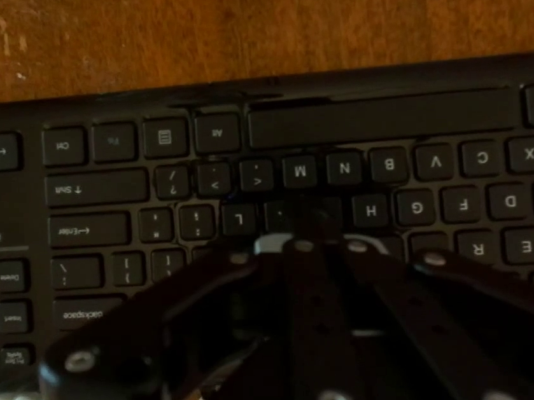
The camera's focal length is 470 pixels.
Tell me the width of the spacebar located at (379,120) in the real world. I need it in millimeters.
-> 17 millimetres
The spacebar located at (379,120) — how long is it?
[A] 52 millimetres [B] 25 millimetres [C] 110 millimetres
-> C
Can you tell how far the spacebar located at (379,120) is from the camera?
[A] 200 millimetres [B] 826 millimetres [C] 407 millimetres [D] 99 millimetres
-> A
